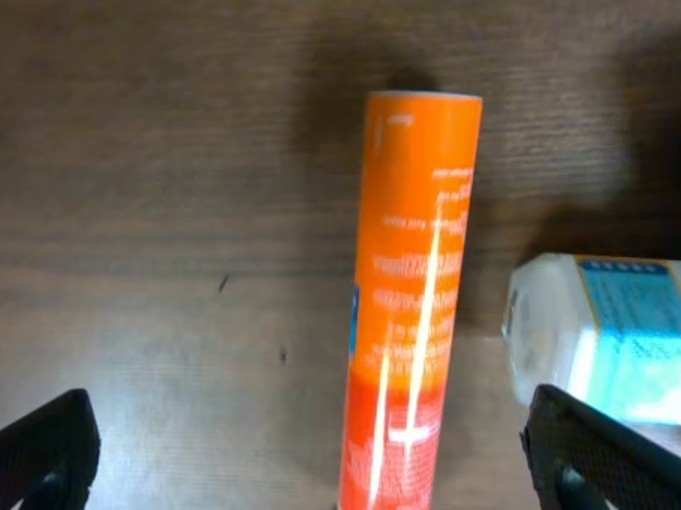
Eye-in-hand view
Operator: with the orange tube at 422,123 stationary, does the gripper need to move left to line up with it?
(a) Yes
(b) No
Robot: (b)
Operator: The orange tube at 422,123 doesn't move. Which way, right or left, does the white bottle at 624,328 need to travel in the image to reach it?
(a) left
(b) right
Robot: (a)
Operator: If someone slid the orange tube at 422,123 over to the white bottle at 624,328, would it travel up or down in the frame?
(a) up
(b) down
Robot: (b)
